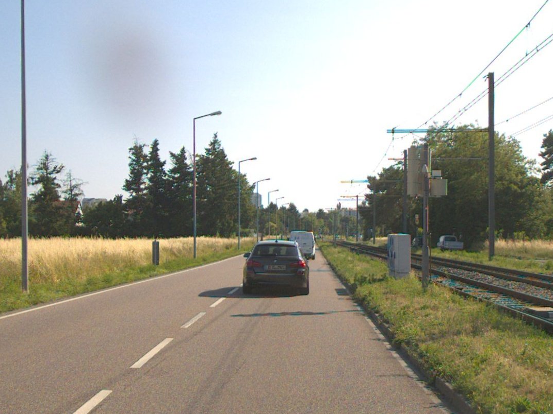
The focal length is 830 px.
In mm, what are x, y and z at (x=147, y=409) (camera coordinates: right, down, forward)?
(-1182, 1772, 7599)

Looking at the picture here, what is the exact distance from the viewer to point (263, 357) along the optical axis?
11.0 meters

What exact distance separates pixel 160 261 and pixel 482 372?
3386cm

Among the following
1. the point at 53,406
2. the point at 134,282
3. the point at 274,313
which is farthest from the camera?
the point at 134,282

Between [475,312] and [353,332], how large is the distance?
6.82 feet

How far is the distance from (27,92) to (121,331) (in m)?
8.88

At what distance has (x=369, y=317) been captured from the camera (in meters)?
16.8

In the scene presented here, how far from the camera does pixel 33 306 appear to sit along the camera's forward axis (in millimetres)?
18510

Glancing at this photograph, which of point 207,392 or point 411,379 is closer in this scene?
point 207,392

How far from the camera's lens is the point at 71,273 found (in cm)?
2681

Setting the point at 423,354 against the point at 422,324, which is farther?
the point at 422,324

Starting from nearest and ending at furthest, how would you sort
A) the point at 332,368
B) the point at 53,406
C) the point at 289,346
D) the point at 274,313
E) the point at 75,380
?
the point at 53,406 < the point at 75,380 < the point at 332,368 < the point at 289,346 < the point at 274,313

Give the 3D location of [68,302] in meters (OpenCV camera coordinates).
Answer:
(-4.95, 2.17, 19.83)

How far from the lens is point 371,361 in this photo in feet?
35.3

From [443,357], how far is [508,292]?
50.6ft

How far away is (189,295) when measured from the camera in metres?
22.6

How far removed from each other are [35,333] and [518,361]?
313 inches

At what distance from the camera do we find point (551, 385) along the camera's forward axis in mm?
7393

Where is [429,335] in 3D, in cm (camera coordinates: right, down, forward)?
(217, 175, 1176)

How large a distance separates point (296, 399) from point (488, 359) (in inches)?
85.9

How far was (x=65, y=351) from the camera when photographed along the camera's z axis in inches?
447

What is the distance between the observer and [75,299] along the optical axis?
2060 cm

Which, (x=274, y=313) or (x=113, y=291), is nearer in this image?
(x=274, y=313)
